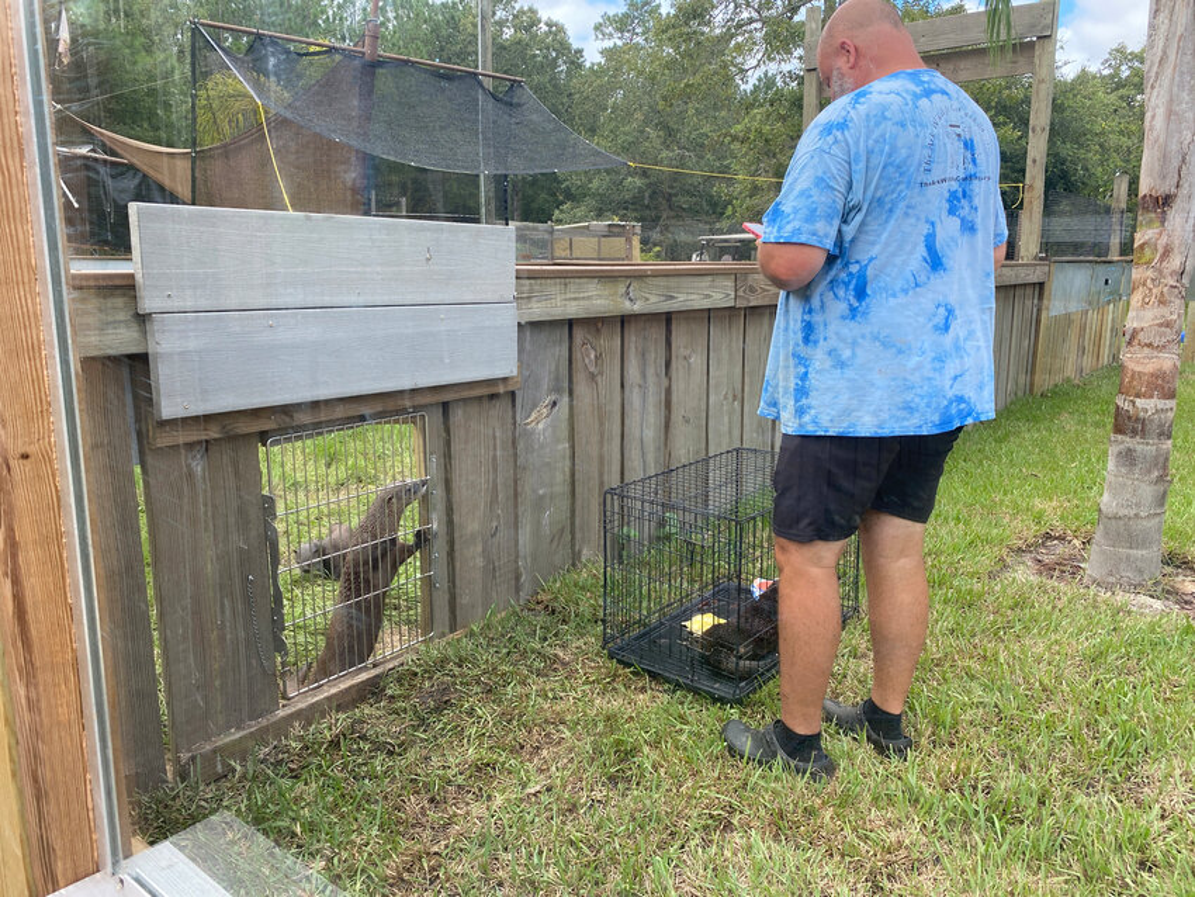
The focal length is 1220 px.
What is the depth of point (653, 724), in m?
3.065
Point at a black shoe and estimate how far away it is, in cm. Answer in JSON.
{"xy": [772, 751], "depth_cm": 286.9}
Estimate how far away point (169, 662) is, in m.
2.744
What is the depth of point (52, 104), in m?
1.970
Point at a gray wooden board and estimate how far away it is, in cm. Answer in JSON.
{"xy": [121, 574], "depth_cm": 253.1}
